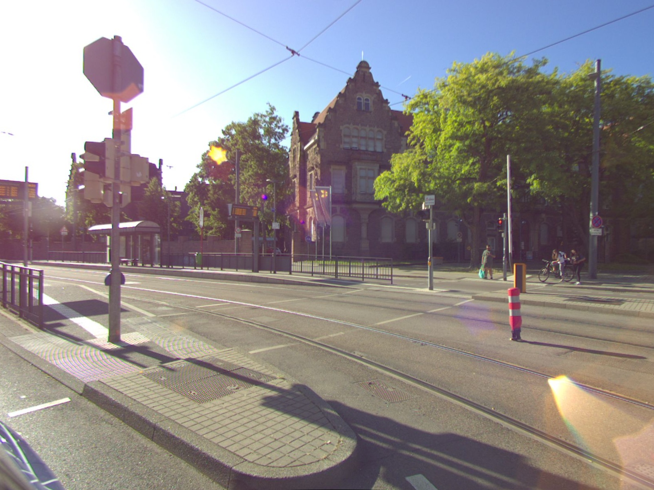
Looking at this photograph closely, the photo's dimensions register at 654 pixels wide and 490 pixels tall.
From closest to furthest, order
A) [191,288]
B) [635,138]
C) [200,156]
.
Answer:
[191,288], [635,138], [200,156]

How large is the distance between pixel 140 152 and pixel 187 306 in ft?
15.0

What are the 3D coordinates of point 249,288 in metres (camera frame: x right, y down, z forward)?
(-2.78, 1.53, 14.77)

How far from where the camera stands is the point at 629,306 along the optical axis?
8.70 metres

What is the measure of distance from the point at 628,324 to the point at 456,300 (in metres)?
4.21

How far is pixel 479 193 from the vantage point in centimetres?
2384

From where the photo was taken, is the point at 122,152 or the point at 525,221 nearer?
the point at 122,152

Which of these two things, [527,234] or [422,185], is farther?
[527,234]

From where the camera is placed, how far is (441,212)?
4630 cm

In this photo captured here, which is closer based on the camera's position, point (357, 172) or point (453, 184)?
point (453, 184)

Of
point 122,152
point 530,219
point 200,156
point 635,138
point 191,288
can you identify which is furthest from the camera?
point 200,156

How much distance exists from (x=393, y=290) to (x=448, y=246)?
29350 millimetres

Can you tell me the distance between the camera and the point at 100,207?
5865 cm

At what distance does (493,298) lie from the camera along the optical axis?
1094 cm

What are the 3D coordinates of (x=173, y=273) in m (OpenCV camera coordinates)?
(-8.49, 1.54, 22.80)

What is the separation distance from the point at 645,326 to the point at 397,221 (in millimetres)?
36811

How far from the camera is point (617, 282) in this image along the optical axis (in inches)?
670

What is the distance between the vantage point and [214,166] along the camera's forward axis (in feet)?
197

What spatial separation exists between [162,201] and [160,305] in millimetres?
45912

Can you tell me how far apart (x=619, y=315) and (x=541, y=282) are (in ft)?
34.2

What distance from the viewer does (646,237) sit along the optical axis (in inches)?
2098

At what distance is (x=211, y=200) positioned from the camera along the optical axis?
56.9 metres

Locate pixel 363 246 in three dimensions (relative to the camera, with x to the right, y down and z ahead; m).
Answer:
(3.83, 0.11, 42.06)
